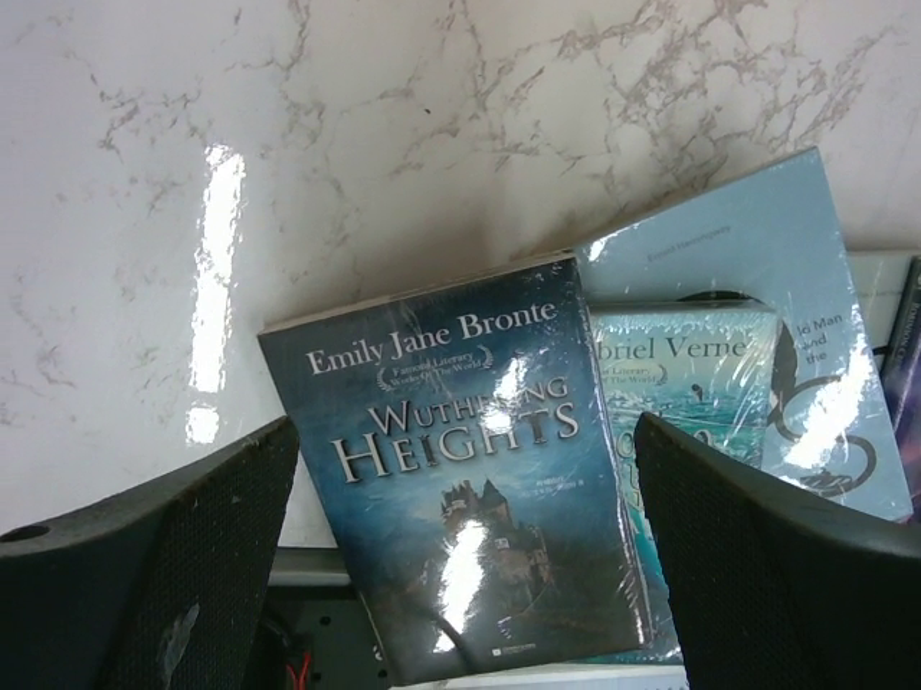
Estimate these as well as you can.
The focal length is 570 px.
**what's the forward distance to the light blue book near 692,365 from the fingertips along the approach axis
Reply in plain English.**
0.086 metres along the approach axis.

**What is the projected distance from the fingertips to the dark cover near 900,374 along the approach direction? Reply in plain English.**
0.122 metres from the fingertips.

**Looking at the image, does the light blue book near 692,365 sit to the right of the end effector?**
yes

